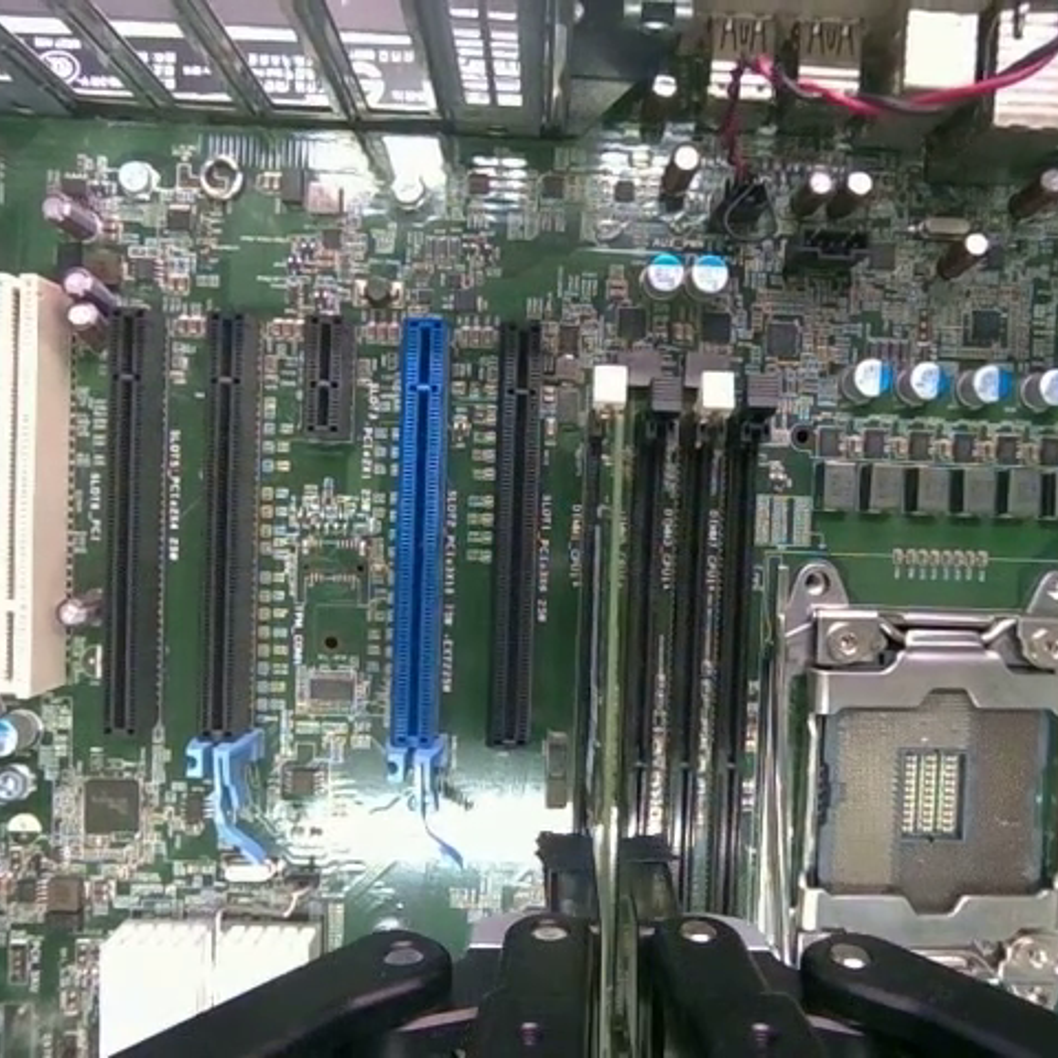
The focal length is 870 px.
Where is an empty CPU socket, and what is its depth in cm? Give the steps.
Location: (935, 770)
Edges: (933, 606), (953, 948)
Span in pixels = sqrt((953 - 933)^2 + (948 - 606)^2) = 343 px
True span: about 7.8 cm
Depth = focal length * true span / span in pixels = 870 * 7.8 / 343 = 19.8 cm
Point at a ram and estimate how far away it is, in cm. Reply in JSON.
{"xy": [613, 640], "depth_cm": 19.5}
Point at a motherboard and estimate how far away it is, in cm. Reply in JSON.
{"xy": [336, 662], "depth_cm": 19.5}
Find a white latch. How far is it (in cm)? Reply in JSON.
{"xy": [607, 386], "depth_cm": 17.6}
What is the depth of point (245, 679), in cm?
19.2
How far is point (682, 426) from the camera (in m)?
0.192
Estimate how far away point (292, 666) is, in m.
0.195
